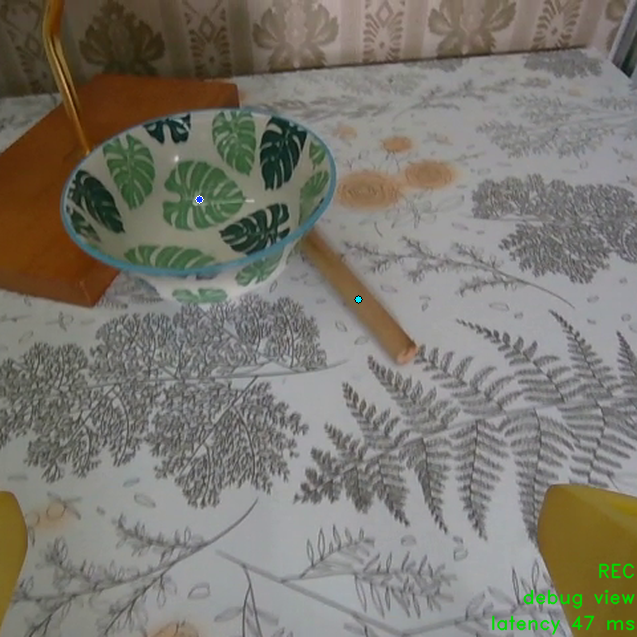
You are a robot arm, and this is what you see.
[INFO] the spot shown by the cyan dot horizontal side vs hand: right
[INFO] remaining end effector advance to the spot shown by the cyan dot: 15 cm
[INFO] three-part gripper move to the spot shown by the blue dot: 4 cm left, 1 cm up, 21 cm forward
